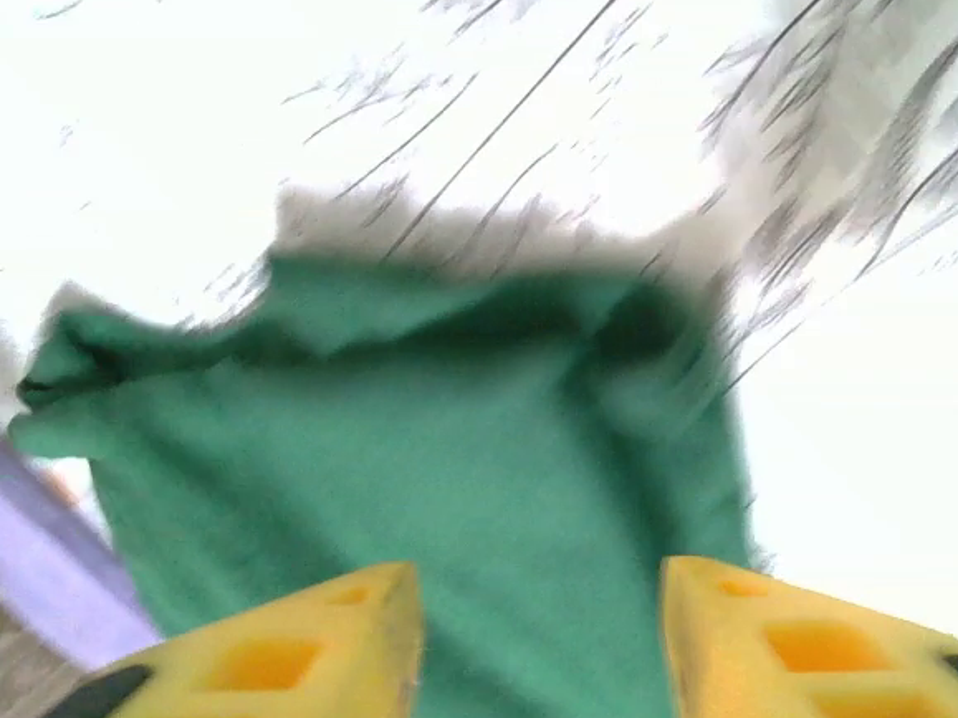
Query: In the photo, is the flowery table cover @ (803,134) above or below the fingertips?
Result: Above.
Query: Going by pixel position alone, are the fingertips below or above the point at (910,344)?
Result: Below.
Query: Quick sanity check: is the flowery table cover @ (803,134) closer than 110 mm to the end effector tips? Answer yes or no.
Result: Yes.
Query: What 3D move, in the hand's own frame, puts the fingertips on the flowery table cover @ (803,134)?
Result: Right: 37 mm, up: 60 mm and forward: 26 mm.
